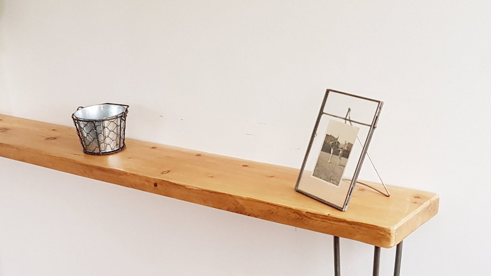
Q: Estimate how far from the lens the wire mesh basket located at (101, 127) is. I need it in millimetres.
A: ~2155 millimetres
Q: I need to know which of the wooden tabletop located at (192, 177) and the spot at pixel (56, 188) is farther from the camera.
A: the spot at pixel (56, 188)
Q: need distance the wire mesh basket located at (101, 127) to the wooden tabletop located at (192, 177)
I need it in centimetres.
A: ~25.5 centimetres
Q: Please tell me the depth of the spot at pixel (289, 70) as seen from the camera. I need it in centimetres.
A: ~198.6 centimetres
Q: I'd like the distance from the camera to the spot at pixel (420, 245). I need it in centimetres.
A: ~194.9 centimetres
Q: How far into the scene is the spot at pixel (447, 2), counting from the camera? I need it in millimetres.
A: ~1774 millimetres
